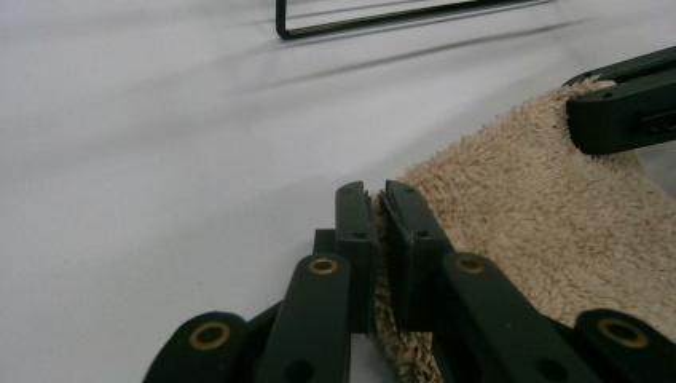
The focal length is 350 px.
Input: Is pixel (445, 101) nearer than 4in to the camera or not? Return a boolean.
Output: False
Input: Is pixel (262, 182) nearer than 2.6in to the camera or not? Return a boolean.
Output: False
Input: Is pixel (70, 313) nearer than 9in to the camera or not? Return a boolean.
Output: True
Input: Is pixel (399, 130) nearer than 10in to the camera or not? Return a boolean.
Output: True
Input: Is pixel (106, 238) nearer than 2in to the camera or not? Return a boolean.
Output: False
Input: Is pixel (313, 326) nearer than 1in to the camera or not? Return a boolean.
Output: False
